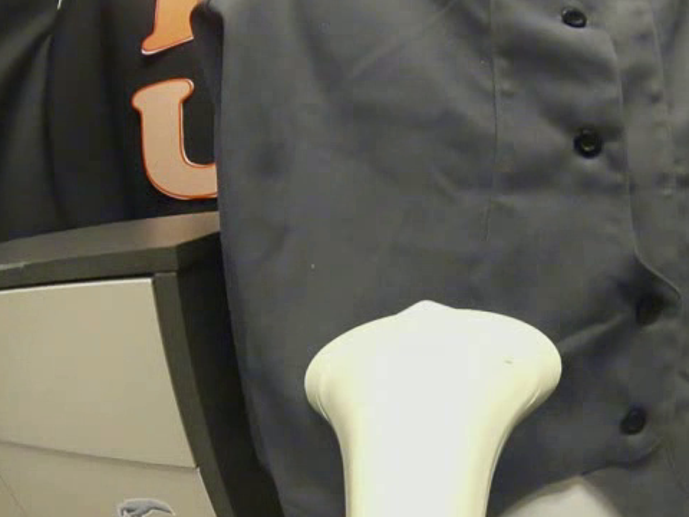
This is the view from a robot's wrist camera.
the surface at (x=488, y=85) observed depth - 0.240 m.
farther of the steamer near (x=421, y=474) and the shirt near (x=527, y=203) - The shirt.
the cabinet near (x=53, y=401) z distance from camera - 0.296 m.
